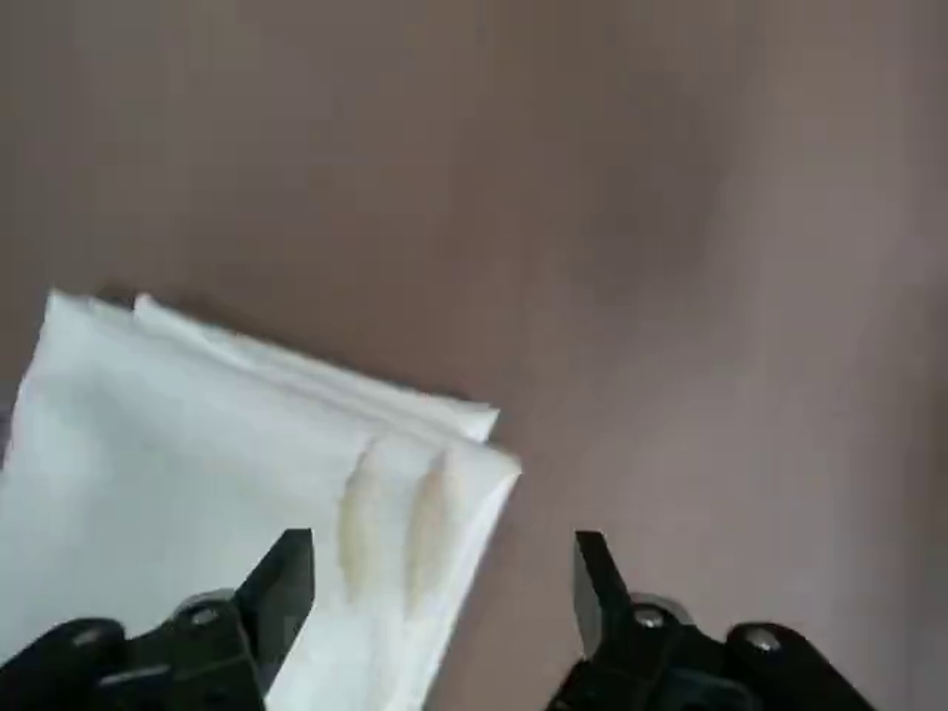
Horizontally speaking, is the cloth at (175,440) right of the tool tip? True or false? False
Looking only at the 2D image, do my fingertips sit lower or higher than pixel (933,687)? Higher
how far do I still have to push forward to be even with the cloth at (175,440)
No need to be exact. Approximately 0.09 m
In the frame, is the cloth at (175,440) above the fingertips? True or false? True
